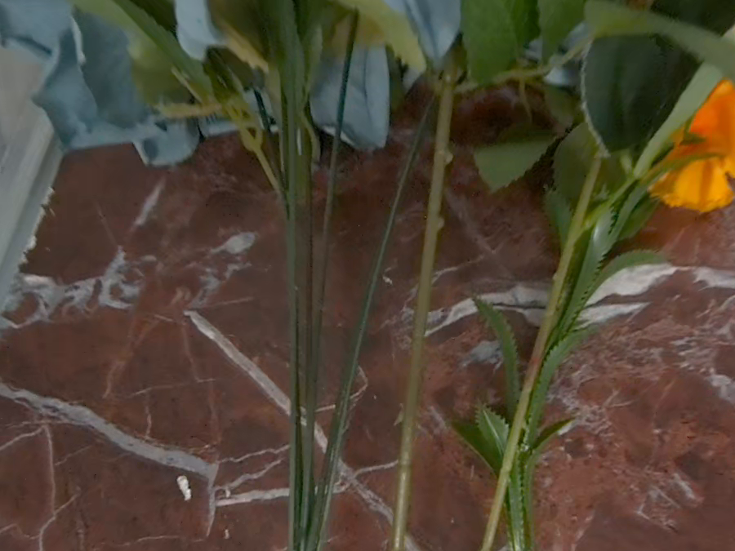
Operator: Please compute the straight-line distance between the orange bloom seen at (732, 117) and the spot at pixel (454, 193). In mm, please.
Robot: Approximately 99mm
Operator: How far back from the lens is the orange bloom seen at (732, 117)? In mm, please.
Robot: Approximately 163mm
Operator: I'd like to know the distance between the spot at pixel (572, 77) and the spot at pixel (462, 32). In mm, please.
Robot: Approximately 43mm
